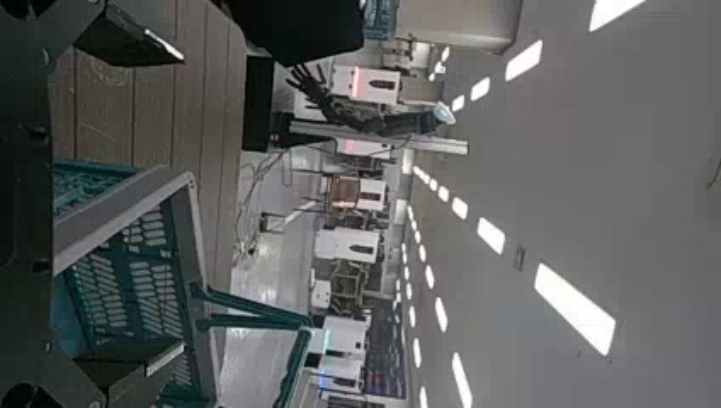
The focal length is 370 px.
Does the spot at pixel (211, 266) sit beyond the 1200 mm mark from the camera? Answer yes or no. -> No
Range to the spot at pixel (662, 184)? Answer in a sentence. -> The camera is 2252 mm from the spot at pixel (662, 184).
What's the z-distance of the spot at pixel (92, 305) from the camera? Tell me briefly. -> About 386 mm.
